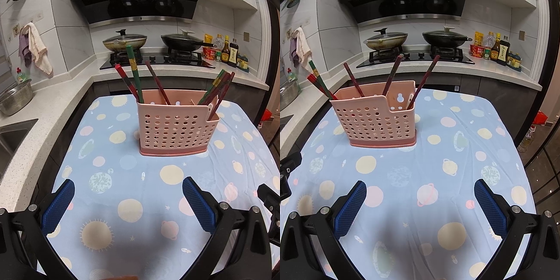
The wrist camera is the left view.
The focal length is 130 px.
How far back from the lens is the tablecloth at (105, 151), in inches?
roughly 13.2 inches
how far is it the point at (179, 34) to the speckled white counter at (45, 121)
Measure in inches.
roughly 39.0 inches
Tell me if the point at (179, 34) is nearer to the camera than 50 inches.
yes
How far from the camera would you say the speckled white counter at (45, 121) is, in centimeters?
roughly 36.2 centimeters
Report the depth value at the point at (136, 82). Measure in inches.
roughly 7.5 inches
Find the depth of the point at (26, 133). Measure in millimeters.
roughly 324 millimeters
